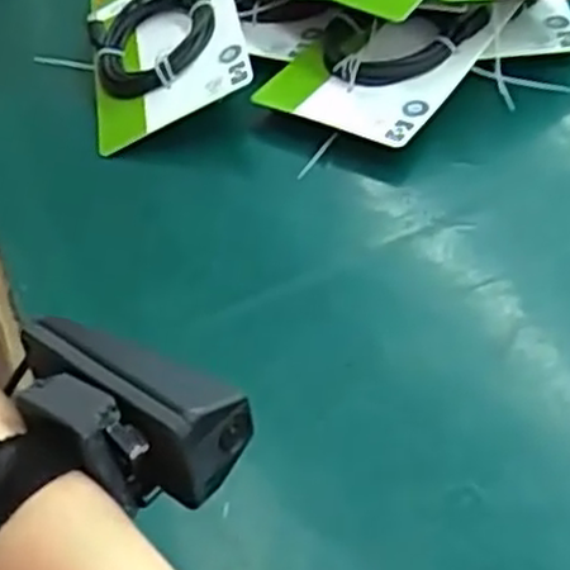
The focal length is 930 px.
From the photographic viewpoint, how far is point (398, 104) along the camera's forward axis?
0.501 meters

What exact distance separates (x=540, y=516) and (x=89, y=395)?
0.179 metres

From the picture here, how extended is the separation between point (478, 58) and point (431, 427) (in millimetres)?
249

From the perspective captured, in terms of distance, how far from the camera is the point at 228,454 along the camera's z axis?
0.852 ft

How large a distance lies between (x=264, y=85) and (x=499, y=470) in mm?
272

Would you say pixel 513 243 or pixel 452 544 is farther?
pixel 513 243

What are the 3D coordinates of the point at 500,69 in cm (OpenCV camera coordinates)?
(12.3, -12.4, 53.2)

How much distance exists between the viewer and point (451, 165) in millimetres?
485

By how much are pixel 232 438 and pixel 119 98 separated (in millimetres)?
340

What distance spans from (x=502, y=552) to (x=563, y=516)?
27 mm

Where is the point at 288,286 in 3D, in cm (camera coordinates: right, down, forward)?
(0.1, 0.1, 43.4)

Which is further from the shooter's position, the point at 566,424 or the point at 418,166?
the point at 418,166

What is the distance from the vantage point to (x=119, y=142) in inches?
20.69

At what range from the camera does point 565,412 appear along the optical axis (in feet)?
1.225

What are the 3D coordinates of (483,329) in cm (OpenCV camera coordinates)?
(8.4, 1.9, 40.1)

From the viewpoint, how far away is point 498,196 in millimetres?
463

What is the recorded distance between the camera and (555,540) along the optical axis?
338 mm

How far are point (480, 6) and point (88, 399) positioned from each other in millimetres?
373

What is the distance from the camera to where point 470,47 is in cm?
52.3

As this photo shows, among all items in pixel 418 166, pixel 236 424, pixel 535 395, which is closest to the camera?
pixel 236 424

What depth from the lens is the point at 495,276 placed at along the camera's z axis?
42.1cm

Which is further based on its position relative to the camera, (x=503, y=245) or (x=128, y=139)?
(x=128, y=139)

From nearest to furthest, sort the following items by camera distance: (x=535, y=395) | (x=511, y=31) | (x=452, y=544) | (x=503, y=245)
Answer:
(x=452, y=544) → (x=535, y=395) → (x=503, y=245) → (x=511, y=31)
